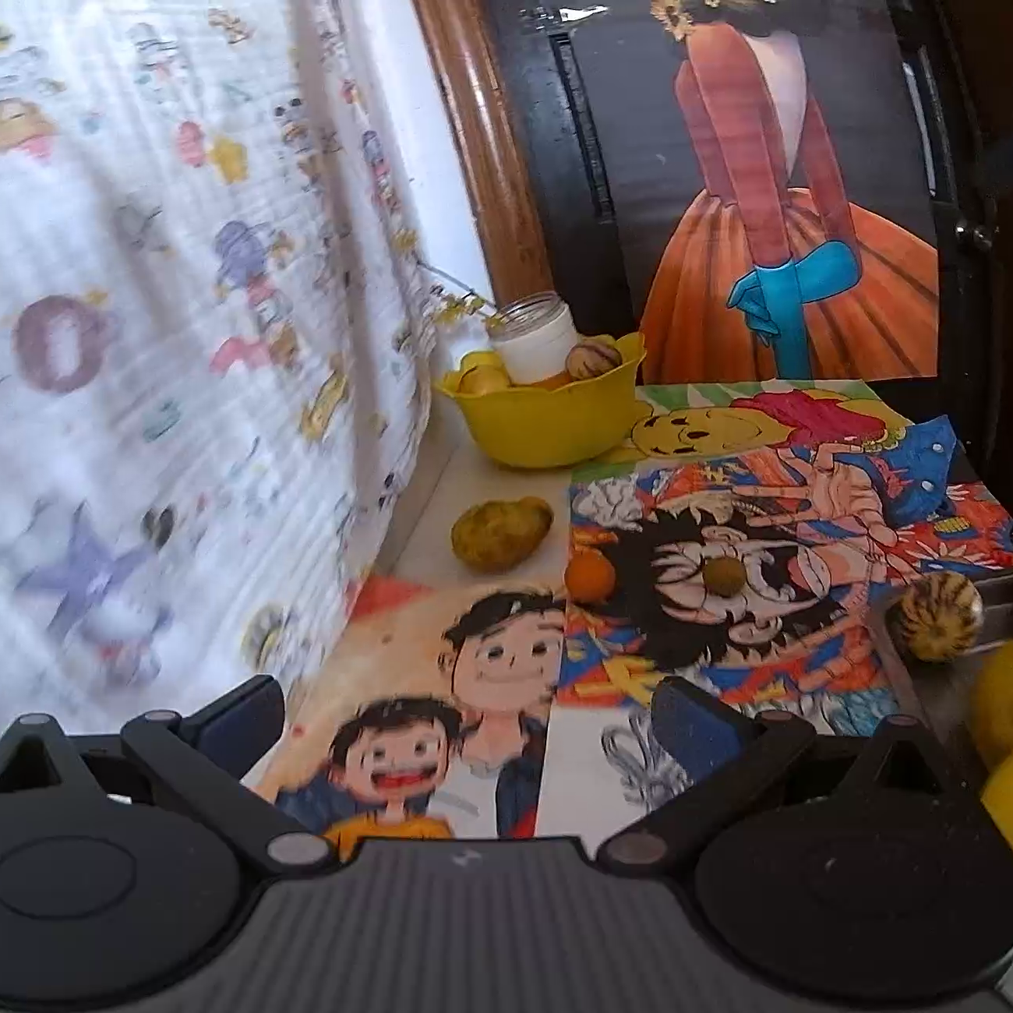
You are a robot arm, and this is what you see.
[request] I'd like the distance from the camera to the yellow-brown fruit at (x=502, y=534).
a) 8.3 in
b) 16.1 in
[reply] b
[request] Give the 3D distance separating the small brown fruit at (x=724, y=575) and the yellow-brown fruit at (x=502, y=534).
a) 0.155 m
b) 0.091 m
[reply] a
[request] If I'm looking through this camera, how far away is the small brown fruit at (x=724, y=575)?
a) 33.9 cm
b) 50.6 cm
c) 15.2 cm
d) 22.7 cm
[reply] a
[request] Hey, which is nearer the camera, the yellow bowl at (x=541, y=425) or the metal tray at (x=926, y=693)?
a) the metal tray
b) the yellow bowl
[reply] a
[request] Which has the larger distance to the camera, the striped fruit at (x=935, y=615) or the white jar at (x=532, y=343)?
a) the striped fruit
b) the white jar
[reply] b
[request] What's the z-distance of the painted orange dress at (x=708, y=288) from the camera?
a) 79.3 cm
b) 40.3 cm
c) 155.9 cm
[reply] a
